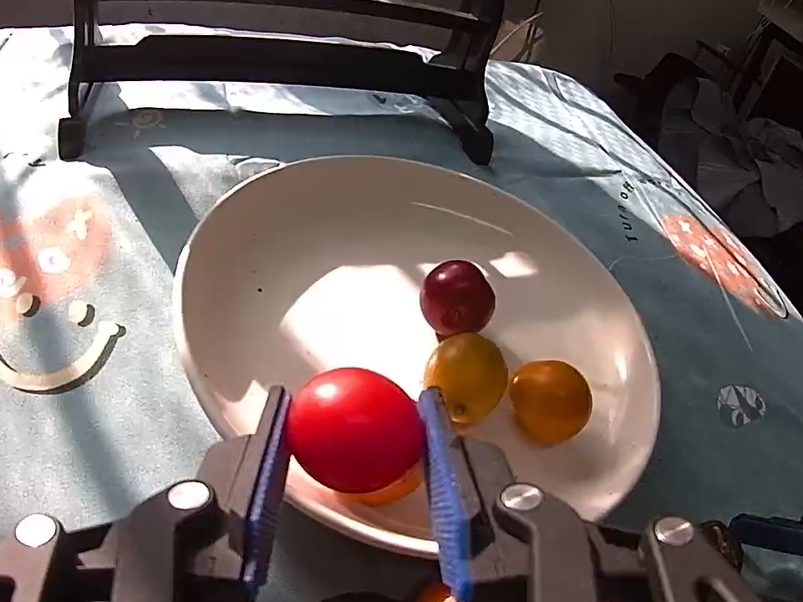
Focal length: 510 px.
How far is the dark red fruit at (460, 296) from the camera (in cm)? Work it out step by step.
Physical size: about 3.8 cm
Opposite edges: (420, 304), (493, 291)
Apparent size = sqrt((493 - 420)^2 + (304 - 291)^2) = 74 px
Distance = focal length * physical size / apparent size = 510 * 3.8 / 74 = 26.2 cm
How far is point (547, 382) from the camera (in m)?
0.22
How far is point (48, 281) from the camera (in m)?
0.24
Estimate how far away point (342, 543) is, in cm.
18.3
